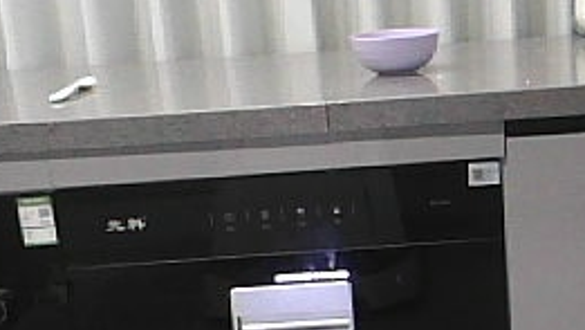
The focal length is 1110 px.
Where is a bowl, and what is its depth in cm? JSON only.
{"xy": [395, 50], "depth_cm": 156.8}
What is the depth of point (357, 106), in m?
1.407
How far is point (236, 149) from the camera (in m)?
1.430
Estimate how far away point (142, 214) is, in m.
1.452
